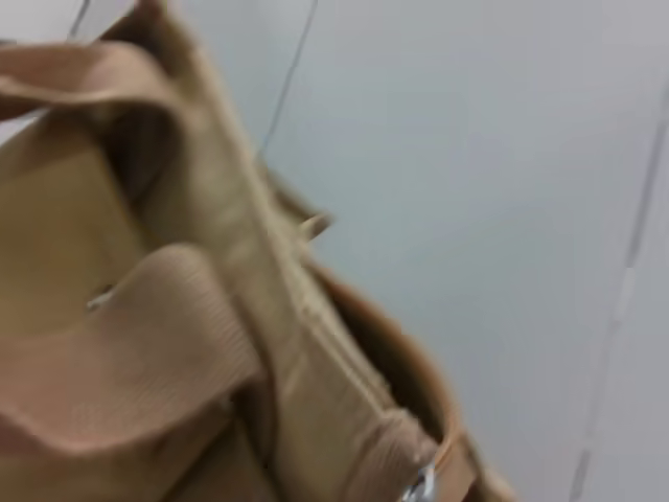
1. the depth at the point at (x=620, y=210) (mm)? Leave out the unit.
524
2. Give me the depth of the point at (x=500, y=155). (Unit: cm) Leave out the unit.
58.9
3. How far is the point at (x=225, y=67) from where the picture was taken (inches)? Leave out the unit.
31.9
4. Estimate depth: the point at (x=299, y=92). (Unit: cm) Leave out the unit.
73.4
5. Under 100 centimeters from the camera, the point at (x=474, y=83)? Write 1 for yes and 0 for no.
1
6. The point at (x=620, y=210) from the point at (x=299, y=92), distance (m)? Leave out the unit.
0.379
